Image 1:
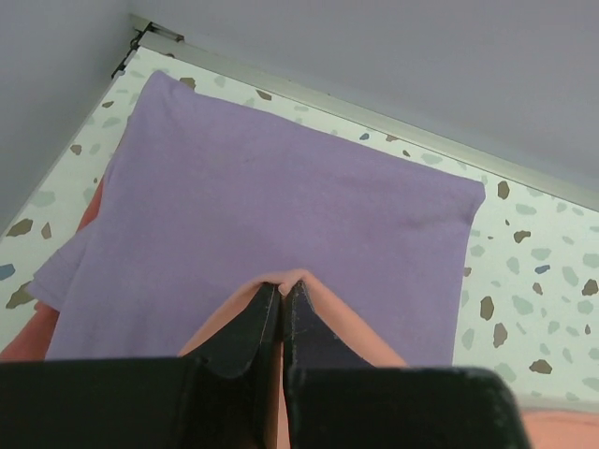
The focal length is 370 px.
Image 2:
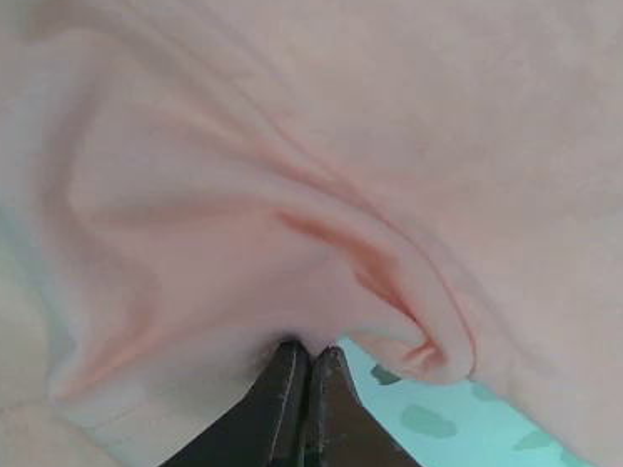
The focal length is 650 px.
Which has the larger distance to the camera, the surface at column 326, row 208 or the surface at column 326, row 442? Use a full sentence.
Seen from the camera, of the surface at column 326, row 208 and the surface at column 326, row 442 the further one is the surface at column 326, row 208.
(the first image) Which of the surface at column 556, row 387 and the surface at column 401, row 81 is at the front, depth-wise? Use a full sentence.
Of the two, the surface at column 556, row 387 and the surface at column 401, row 81, the one nearest the camera is the surface at column 556, row 387.
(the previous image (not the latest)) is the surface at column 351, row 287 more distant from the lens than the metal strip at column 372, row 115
No.
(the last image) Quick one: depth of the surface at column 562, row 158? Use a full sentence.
Looking through the camera, the surface at column 562, row 158 is about 18.0 cm away.
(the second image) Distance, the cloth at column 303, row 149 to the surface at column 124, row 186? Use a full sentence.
The 3D distance between the cloth at column 303, row 149 and the surface at column 124, row 186 comes to 4.8 cm.
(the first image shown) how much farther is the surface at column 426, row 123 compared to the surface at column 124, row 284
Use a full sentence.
Seen from the camera, the surface at column 426, row 123 lies further off than the surface at column 124, row 284 by about 14.8 cm.
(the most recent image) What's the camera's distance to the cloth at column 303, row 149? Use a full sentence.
From where the picture was taken, the cloth at column 303, row 149 is about 17.8 cm away.
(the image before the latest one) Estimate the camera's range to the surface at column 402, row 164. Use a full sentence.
The distance from the camera to the surface at column 402, row 164 is 26.4 cm.
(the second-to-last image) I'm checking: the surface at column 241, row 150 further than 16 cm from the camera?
Yes.
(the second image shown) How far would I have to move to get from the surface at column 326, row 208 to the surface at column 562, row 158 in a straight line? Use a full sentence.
Going straight from the surface at column 326, row 208 to the surface at column 562, row 158 covers 6.8 cm.
